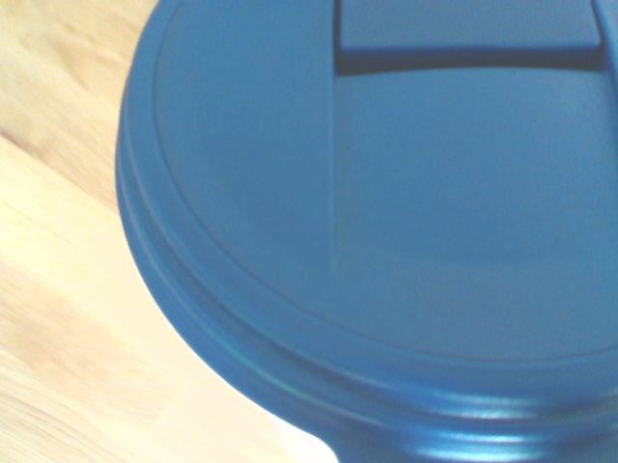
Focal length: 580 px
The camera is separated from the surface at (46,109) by 34.6 centimeters.
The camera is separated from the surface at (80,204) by 35.2 centimeters.
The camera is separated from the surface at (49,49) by 34.5 centimeters.
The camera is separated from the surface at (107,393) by 36.2 centimeters.
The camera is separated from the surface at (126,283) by 36.0 centimeters.
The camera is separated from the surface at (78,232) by 35.3 centimeters.
